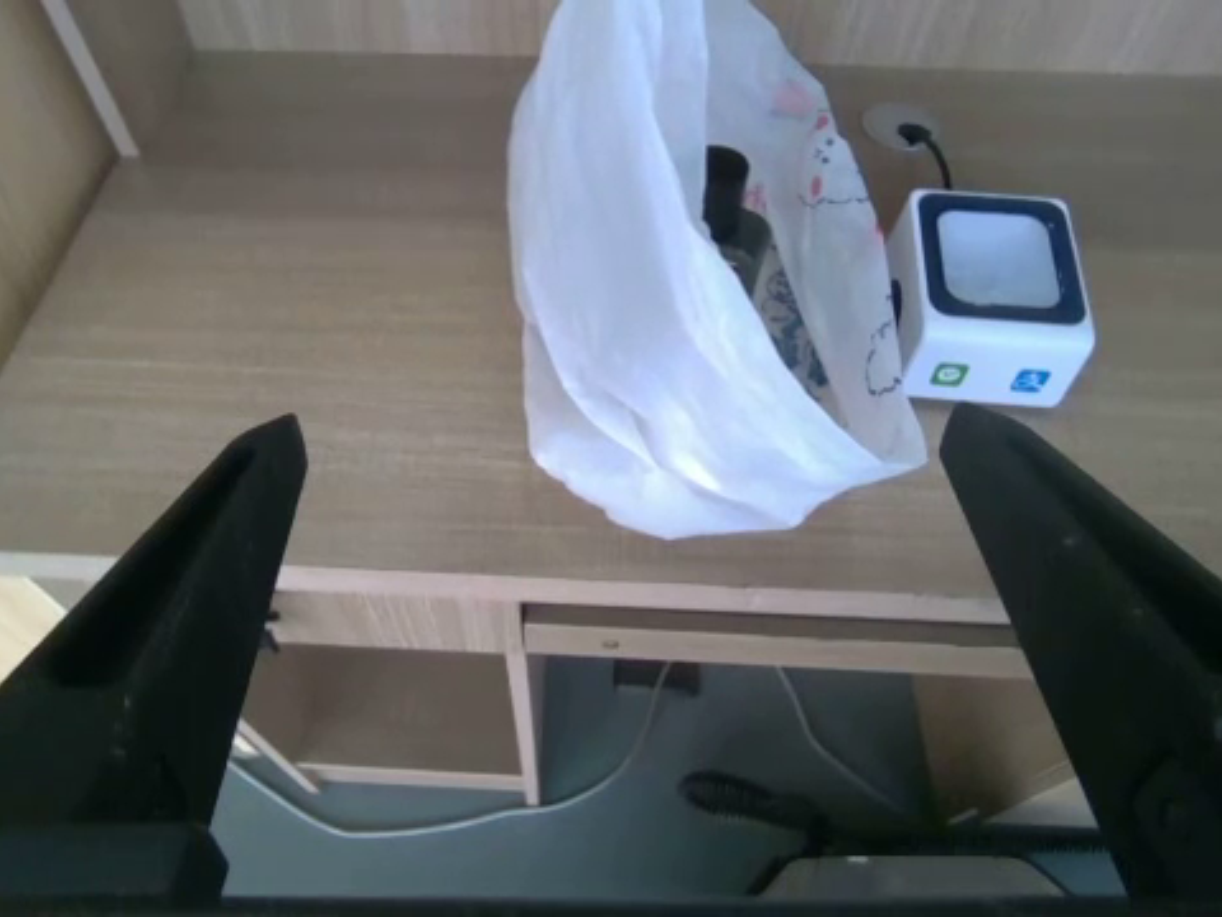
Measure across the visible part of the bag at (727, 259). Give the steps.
Real size: about 20.6 cm
Opposite edges: (514, 279), (882, 246)
Size in pixels = sqrt((882 - 514)^2 + (279 - 246)^2) = 369 px
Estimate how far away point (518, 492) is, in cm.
45.1
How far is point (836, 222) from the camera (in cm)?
48.6
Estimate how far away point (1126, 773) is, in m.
0.089
